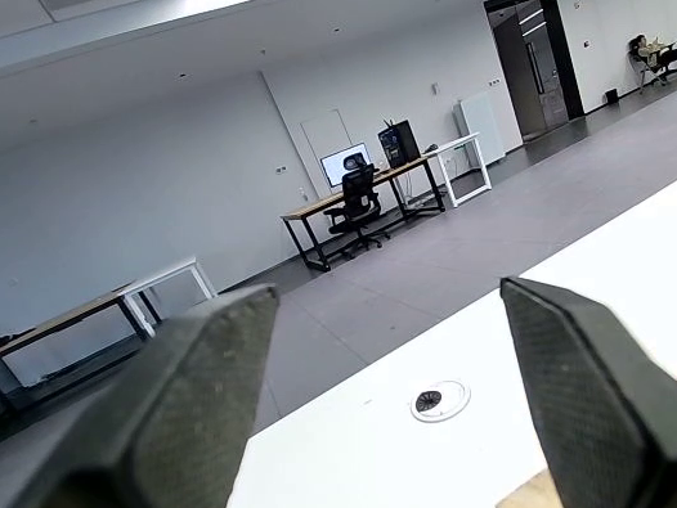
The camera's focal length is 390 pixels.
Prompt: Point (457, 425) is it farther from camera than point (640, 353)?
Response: Yes.

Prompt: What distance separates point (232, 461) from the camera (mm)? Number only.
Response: 72

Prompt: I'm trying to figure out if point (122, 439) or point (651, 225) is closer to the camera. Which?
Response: point (122, 439)

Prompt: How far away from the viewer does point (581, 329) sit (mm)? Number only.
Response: 62

